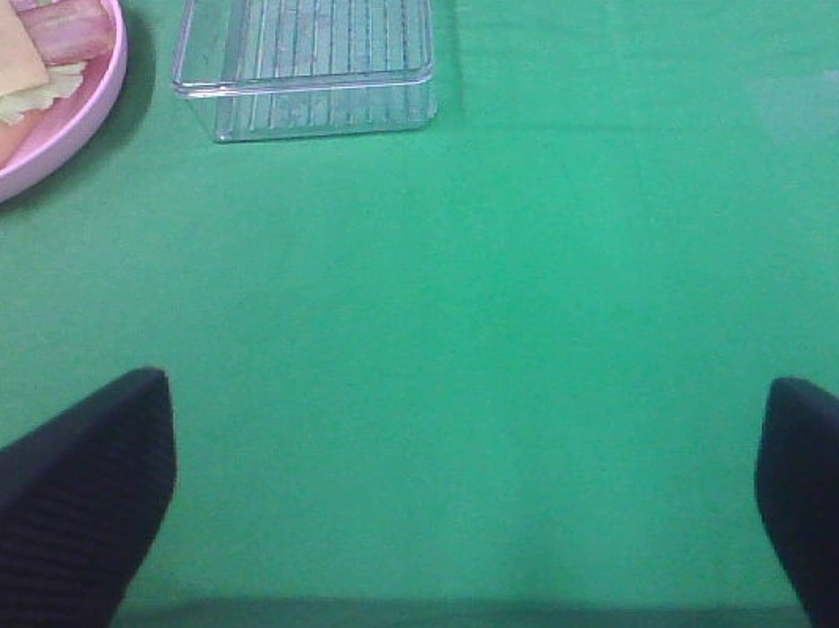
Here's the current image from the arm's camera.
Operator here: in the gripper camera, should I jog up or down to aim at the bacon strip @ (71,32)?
up
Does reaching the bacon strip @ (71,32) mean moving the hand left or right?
left
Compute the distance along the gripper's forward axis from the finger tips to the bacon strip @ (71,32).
35.2 centimeters
